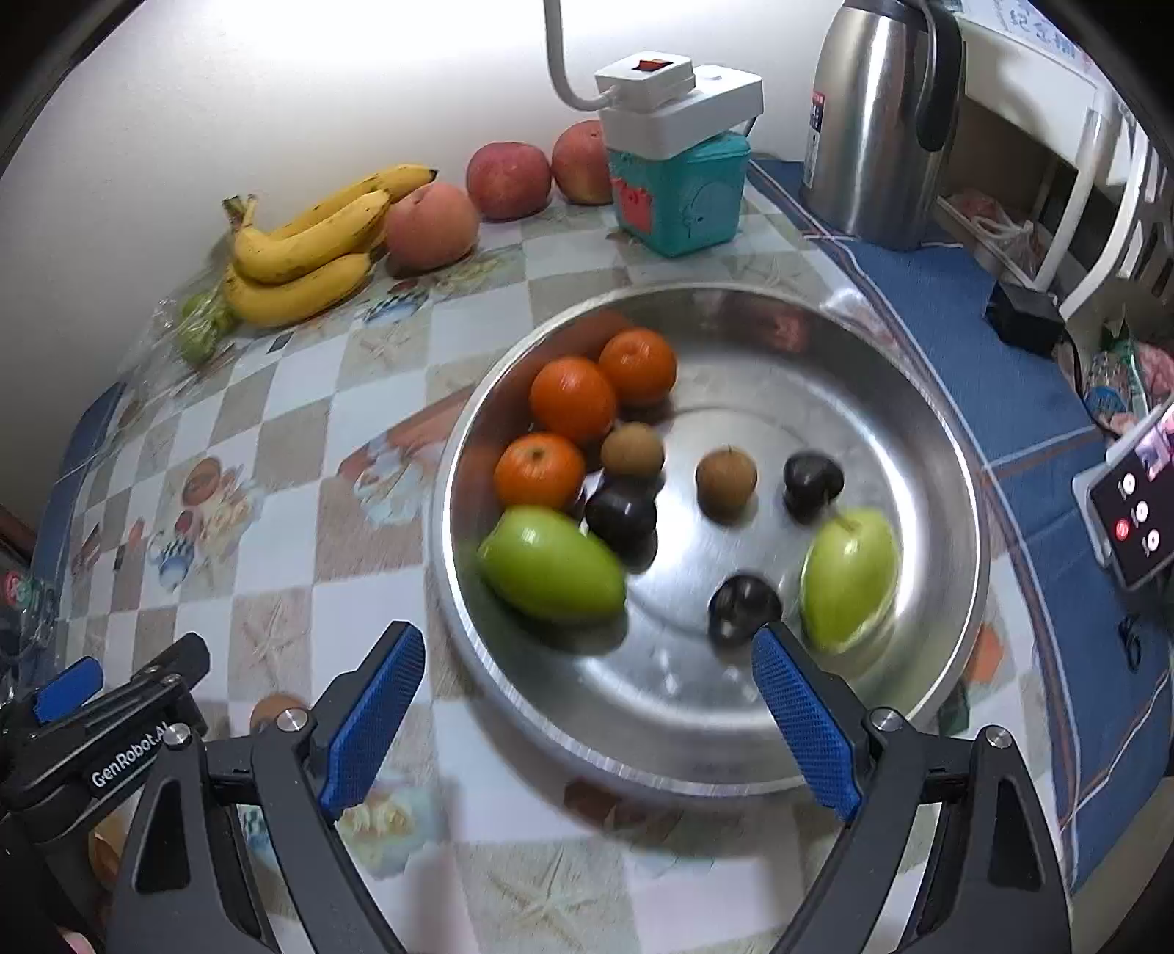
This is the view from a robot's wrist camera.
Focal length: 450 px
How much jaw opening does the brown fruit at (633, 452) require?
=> Maybe 2.7 cm.
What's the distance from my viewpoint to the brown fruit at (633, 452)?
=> About 18.5 cm from the camera.
